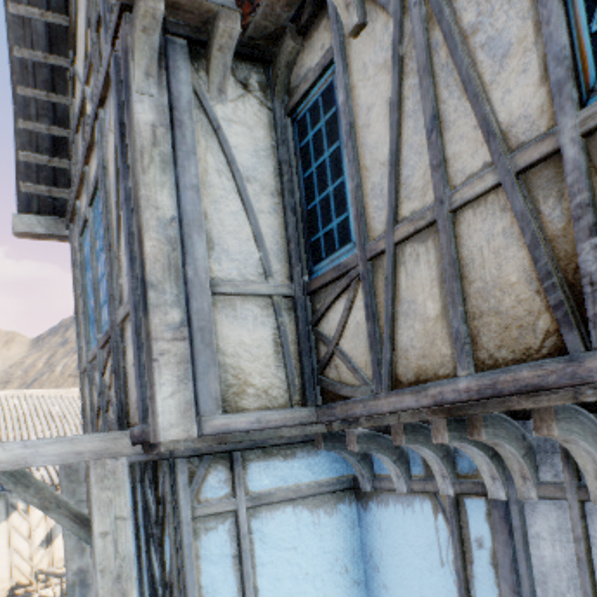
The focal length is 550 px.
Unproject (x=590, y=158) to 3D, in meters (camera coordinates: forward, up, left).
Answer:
(2.16, 0.55, -1.17)

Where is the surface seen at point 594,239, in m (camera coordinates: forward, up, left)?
(2.08, 0.23, -1.16)

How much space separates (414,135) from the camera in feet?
10.5

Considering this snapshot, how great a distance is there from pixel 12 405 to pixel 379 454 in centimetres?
1789

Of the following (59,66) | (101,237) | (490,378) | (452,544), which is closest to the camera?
(490,378)

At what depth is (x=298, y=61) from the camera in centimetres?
454

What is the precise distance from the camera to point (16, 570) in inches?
631

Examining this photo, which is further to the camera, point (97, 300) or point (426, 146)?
point (97, 300)

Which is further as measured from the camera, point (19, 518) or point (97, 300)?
point (19, 518)

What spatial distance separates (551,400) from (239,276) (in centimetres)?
246

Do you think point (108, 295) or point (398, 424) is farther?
point (108, 295)

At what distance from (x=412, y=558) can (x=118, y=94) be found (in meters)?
4.08

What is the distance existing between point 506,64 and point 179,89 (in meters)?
2.50

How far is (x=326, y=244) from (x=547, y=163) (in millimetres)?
1951

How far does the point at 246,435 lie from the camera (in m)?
3.98

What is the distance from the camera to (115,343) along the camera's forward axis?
193 inches

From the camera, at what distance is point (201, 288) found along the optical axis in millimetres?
3981

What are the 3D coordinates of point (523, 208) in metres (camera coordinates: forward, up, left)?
(2.42, 0.39, -1.00)

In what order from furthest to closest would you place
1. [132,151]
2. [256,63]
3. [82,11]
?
[82,11] > [256,63] > [132,151]

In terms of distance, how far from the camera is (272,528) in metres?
4.34

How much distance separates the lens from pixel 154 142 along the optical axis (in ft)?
13.8

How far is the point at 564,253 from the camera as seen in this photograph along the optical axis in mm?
2241

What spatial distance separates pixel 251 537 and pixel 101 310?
2.71 meters
